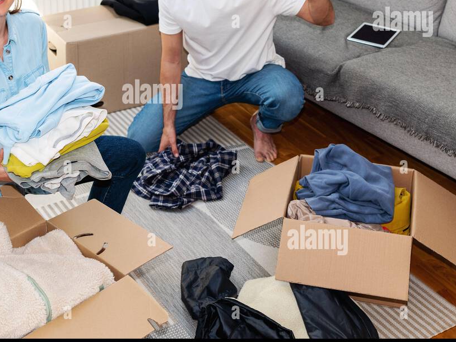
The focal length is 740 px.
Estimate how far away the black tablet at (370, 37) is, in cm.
308.0
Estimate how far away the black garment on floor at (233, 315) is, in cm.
195.5
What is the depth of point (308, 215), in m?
2.217
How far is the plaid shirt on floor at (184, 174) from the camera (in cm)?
276.0
